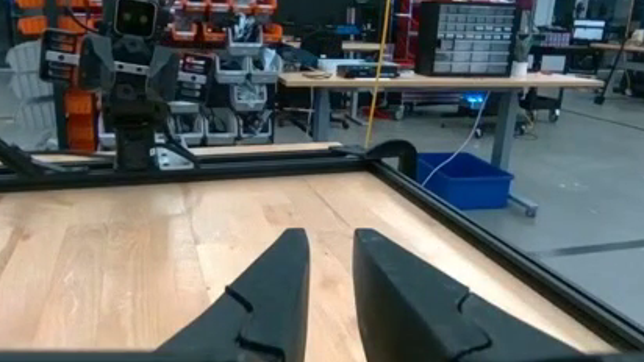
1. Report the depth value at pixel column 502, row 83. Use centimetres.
274.4 centimetres
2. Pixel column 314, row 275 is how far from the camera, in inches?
19.9 inches
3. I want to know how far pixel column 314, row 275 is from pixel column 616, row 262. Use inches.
94.7 inches
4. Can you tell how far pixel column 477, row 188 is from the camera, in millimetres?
2934 millimetres
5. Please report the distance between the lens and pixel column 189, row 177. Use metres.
0.741 metres
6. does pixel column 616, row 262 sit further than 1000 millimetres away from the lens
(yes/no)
yes
